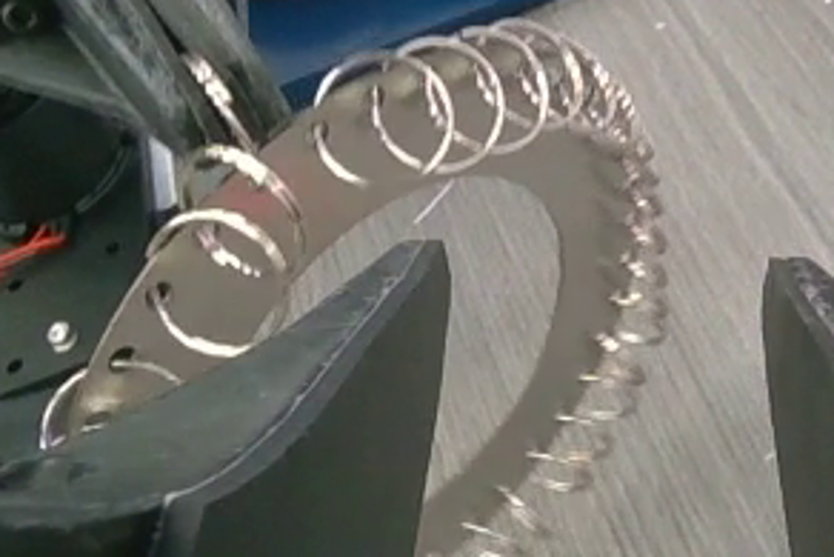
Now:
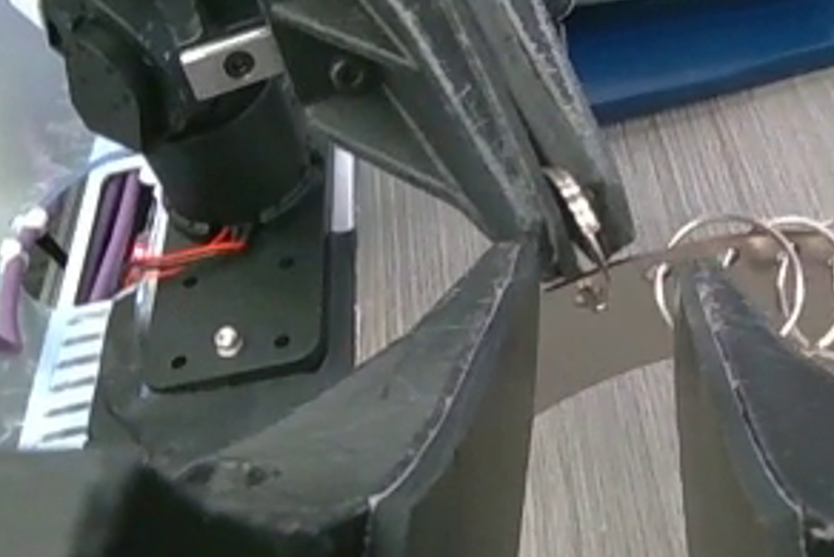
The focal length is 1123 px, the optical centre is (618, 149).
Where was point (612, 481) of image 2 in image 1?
[465, 398]
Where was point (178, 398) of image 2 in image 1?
[19, 402]
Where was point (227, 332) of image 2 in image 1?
[60, 328]
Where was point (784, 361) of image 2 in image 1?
on the gripper
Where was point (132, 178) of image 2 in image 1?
out of view
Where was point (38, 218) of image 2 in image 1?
out of view
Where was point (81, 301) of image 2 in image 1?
out of view
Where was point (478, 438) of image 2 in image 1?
on the gripper
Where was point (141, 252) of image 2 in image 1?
out of view
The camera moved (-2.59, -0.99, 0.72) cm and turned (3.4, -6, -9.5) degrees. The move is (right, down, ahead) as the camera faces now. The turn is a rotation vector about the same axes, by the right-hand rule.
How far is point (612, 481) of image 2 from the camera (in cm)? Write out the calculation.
In image 1: (465, 398)
Lens distortion: small
Corrected for the turn = (465, 398) rotated by (-3.4, 6, 9.5) degrees = (537, 446)
Shift in x = 537 - 612 = -75 px
Pixels from centre = 537 - 618 = -81 px
Depth = (focal length * move right - pixels from centre * move ahead) / shift = (1123 * (-2.59) - (-81) * 0.72) / (-75) = (-2908.57 - (-58.32)) / (-75) = -2850.25 / (-75) = 38.0 cm
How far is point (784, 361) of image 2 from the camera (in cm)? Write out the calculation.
In image 1: it moves with the camera, so can't triangulate
Depth by eye ~ 10.5 cm
